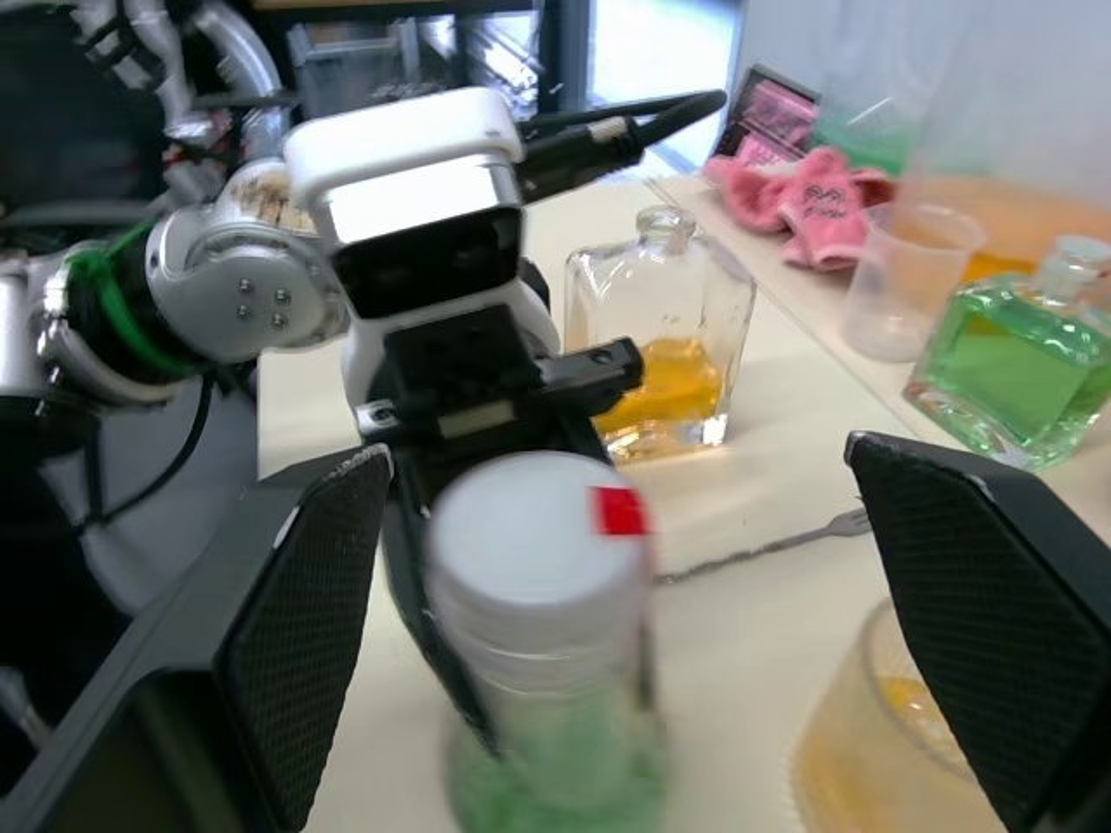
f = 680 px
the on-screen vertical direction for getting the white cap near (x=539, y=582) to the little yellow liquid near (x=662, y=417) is up
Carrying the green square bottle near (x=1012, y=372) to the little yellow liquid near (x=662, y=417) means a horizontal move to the left in the frame.
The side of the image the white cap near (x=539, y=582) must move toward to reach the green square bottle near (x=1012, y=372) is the right.
